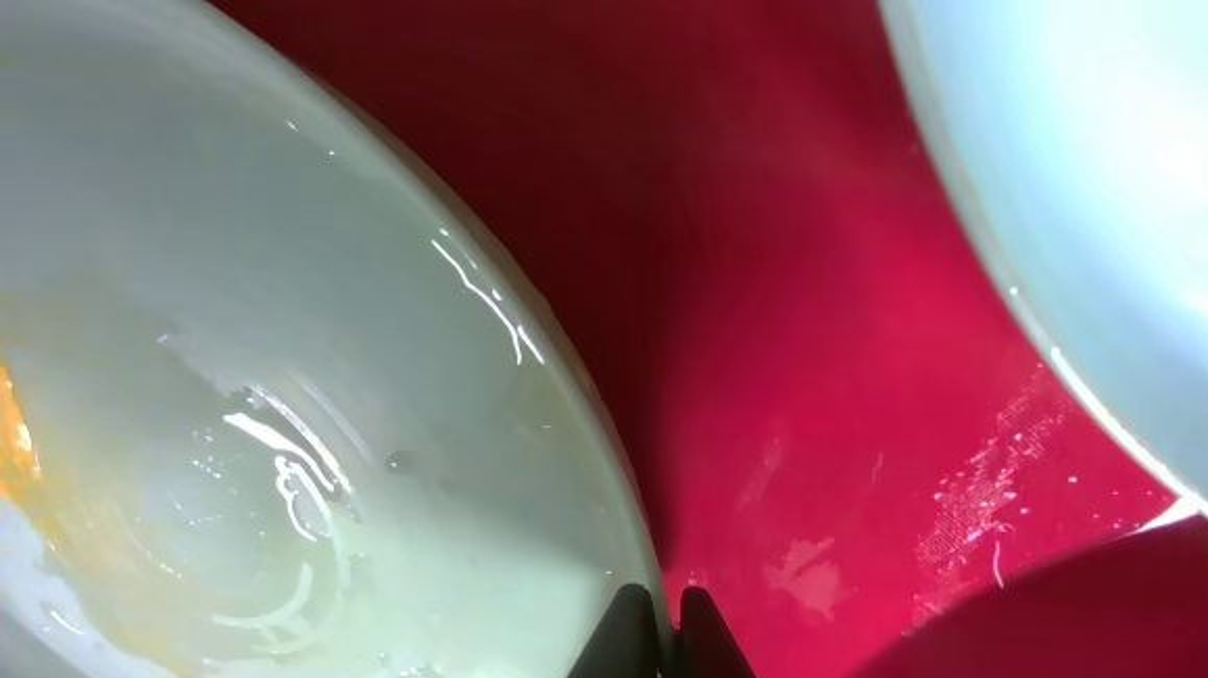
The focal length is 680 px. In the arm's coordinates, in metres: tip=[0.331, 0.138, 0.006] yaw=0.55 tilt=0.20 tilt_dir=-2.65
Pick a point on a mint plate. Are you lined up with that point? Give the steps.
Mint plate: at (274, 420)
Spot straight below the gripper: (678, 558)
Error right in the image: about -0.067 m
Error up in the image: about 0.020 m
Image right, in the arm's axes = (cos(yaw), sin(yaw)) = (cos(0.55), sin(0.55)) = (0.853, 0.523)
Image up, in the arm's axes = (-sin(yaw), cos(yaw)) = (-0.523, 0.853)
Move = error right * image right + error up * image up = -0.067 * (0.853, 0.523) + 0.020 * (-0.523, 0.853) = (-0.068, -0.018) m
New position = tip + move = (0.331, 0.138) + (-0.068, -0.018) = (0.263, 0.120) m
Length of the move = sqrt((-0.068)^2 + (-0.018)^2) = 0.070 m
Lined up (within 0.02 m)? 0.070 >= 0.02, so no
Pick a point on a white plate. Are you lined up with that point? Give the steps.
White plate: at (1169, 190)
Spot straight below the gripper: (678, 558)
Error right in the image: about 0.052 m
Error up in the image: about 0.060 m
Image right, in the arm's axes = (cos(yaw), sin(yaw)) = (cos(0.55), sin(0.55)) = (0.853, 0.523)
Image up, in the arm's axes = (-sin(yaw), cos(yaw)) = (-0.523, 0.853)
Move = error right * image right + error up * image up = 0.052 * (0.853, 0.523) + 0.060 * (-0.523, 0.853) = (0.013, 0.078) m
New position = tip + move = (0.331, 0.138) + (0.013, 0.078) = (0.344, 0.216) m
Length of the move = sqrt(0.013^2 + 0.078^2) = 0.079 m
Lined up (within 0.02 m)? 0.079 >= 0.02, so no
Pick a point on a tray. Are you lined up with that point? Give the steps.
Tray: at (793, 355)
Spot straight below the gripper: (678, 558)
Error right in the image: about 0.014 m
Error up in the image: about 0.037 m
Image right, in the arm's axes = (cos(yaw), sin(yaw)) = (cos(0.55), sin(0.55)) = (0.853, 0.523)
Image up, in the arm's axes = (-sin(yaw), cos(yaw)) = (-0.523, 0.853)
Move = error right * image right + error up * image up = 0.014 * (0.853, 0.523) + 0.037 * (-0.523, 0.853) = (-0.007, 0.039) m
New position = tip + move = (0.331, 0.138) + (-0.007, 0.039) = (0.324, 0.177) m
Length of the move = sqrt((-0.007)^2 + 0.039^2) = 0.040 m
Lined up (within 0.02 m)? 0.040 >= 0.02, so no
